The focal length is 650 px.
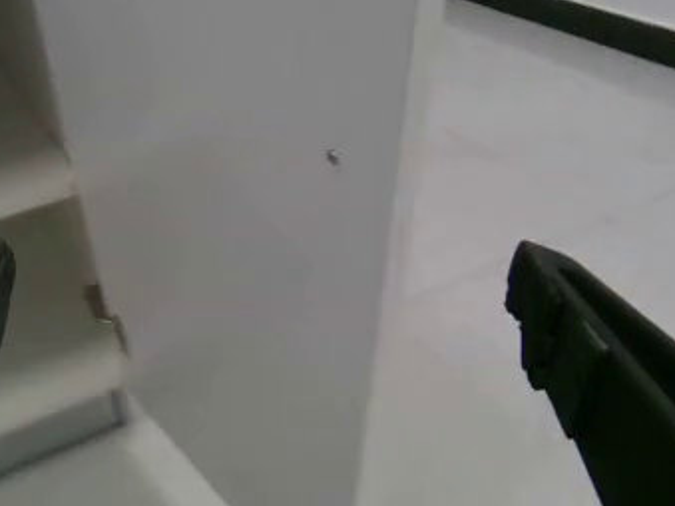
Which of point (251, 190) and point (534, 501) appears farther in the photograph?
point (534, 501)

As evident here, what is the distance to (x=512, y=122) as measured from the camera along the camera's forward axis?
60.25 inches

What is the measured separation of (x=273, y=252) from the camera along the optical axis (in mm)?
395

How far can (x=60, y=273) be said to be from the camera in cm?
88.9

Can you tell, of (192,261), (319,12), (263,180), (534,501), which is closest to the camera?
(319,12)

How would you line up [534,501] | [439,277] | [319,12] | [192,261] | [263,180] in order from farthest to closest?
[439,277] → [534,501] → [192,261] → [263,180] → [319,12]

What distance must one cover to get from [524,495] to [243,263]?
0.577 metres

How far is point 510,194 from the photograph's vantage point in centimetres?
132.5

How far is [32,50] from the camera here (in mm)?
586

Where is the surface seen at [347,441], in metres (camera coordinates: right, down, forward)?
(0.005, 0.122, 0.425)

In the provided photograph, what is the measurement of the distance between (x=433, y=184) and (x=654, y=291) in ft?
1.376

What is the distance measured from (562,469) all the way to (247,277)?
0.607m

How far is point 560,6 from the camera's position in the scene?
1883 mm

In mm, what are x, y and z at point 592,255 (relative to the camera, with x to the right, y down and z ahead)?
(418, 7, 1186)

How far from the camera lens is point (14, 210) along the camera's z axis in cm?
59.1

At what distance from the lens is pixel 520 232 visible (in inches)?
48.57

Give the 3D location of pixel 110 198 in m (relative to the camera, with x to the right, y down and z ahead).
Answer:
(-0.203, -0.049, 0.559)

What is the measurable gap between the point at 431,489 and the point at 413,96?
0.668 meters

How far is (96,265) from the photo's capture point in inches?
27.11

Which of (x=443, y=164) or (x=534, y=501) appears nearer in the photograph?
(x=534, y=501)

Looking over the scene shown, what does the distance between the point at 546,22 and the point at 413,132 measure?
6.002 ft

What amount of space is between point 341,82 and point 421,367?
2.408 feet

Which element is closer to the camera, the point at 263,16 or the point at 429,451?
the point at 263,16
